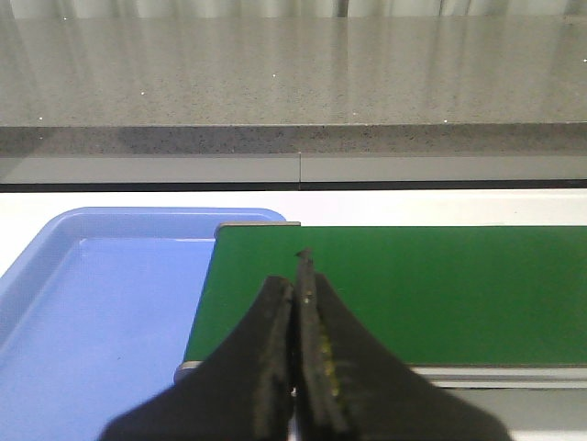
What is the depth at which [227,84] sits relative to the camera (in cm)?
67.5

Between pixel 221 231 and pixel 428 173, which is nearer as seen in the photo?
pixel 221 231

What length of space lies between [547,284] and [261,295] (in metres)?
0.318

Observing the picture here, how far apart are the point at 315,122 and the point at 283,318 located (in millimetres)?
471

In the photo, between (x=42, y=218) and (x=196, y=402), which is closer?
(x=196, y=402)

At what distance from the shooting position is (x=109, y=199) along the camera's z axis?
0.580 metres

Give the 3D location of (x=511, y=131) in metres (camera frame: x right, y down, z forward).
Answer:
(0.258, -0.081, 0.539)

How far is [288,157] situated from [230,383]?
50.9cm

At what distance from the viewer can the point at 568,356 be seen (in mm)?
294

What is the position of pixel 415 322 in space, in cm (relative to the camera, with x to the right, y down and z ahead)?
(8.5, 8.6, 32.0)

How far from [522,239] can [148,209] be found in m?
0.379

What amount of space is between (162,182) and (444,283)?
0.390 m

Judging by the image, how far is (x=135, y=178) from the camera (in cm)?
59.2

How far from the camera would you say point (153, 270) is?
1.529 feet

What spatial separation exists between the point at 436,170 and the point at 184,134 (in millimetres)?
319

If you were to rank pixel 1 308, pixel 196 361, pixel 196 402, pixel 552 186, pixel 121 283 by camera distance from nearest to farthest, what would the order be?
1. pixel 196 402
2. pixel 196 361
3. pixel 1 308
4. pixel 121 283
5. pixel 552 186

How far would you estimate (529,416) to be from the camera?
321 millimetres

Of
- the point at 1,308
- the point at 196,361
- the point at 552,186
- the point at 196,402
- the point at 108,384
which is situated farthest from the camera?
the point at 552,186

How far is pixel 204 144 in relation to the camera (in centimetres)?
56.1

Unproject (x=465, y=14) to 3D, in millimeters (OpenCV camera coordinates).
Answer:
(402, -436, 1066)

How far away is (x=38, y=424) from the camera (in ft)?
1.083

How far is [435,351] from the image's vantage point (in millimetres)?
299

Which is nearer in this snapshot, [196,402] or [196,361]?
[196,402]
